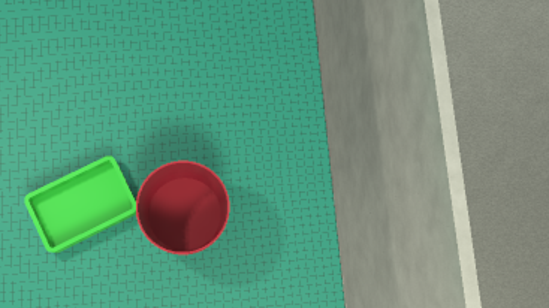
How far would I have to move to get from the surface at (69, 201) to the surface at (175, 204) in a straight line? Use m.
0.163 m
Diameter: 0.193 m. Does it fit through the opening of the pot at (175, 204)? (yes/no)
no
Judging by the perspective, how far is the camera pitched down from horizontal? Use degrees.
78°
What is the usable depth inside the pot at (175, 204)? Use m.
0.106 m
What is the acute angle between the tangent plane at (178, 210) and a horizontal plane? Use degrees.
0°
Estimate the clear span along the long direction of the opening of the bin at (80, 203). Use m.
0.136 m
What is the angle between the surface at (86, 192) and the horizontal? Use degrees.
0°
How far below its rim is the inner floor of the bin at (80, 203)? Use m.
0.026 m
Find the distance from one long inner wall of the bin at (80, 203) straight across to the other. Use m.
0.084 m
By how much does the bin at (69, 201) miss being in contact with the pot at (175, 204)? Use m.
0.009 m
